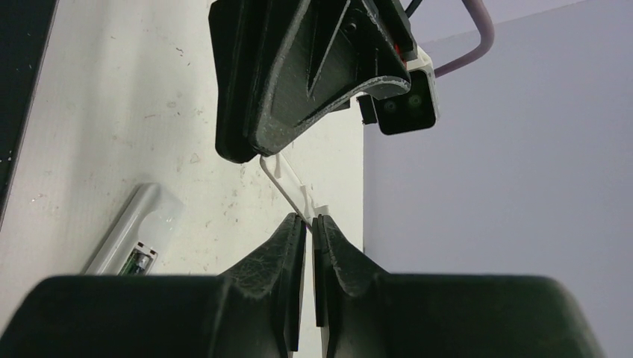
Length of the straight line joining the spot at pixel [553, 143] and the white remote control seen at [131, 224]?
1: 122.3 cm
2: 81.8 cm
2
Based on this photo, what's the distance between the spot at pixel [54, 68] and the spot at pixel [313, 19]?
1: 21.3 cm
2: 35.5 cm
1
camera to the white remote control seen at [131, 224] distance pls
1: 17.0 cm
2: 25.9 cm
2
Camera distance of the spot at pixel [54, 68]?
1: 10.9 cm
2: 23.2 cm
2
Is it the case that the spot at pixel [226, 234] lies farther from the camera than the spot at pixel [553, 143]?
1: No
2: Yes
1
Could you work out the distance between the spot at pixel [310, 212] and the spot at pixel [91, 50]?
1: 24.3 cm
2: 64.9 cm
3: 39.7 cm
1
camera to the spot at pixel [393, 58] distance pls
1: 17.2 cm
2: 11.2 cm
1
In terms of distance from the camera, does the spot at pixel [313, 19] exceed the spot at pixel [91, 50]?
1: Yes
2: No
2
